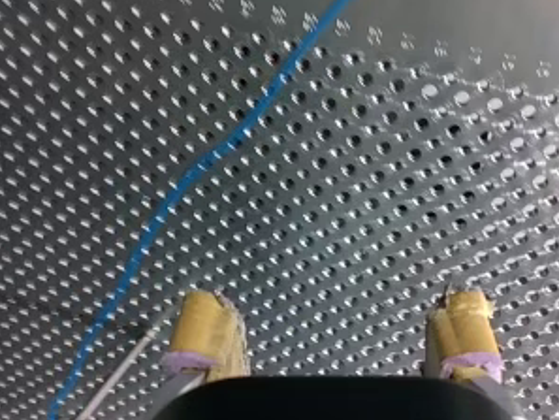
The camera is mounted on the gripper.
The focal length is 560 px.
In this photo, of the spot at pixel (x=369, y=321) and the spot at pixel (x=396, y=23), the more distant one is the spot at pixel (x=369, y=321).
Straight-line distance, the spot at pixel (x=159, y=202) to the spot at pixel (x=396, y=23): 20.9 cm.
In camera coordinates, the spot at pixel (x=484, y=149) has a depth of 34.6 cm.
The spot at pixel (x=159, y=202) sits 42.5 cm from the camera.
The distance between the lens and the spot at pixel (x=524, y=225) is 35.7 cm.
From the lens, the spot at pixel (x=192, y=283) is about 44.7 cm away.
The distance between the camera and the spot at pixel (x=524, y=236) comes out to 36.3 cm.
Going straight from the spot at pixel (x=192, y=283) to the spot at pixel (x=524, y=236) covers 24.7 cm.
